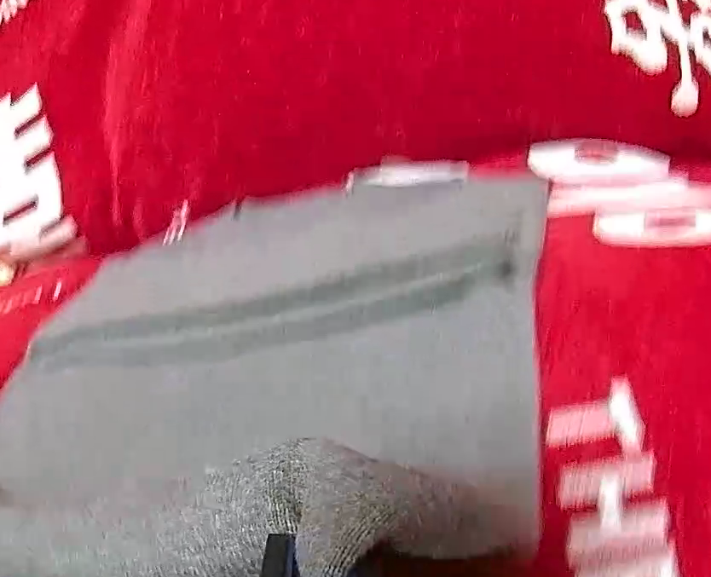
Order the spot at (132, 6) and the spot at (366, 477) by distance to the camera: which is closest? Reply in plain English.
Going with the spot at (366, 477).
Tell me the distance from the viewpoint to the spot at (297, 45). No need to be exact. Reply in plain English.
The spot at (297, 45) sits about 45 cm away.
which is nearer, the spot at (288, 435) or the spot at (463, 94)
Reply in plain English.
The spot at (288, 435) is the nearer one.
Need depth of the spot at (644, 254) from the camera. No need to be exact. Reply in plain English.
That's 29 cm.
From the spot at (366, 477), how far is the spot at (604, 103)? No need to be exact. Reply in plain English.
Around 43 cm.
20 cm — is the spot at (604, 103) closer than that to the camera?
Nope
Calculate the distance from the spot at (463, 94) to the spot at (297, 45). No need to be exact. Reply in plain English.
It comes to 15 cm.
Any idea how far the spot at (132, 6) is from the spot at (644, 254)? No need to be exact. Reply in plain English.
That's roughly 55 cm.
